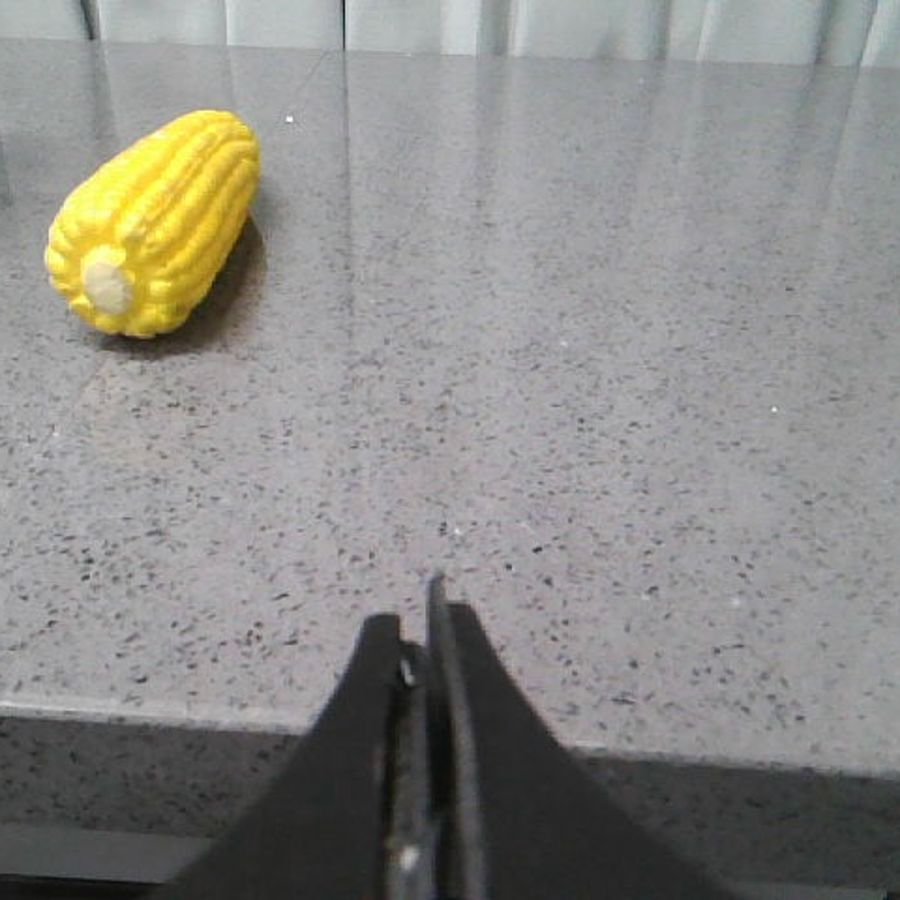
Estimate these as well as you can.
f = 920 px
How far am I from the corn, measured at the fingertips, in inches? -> 8.2
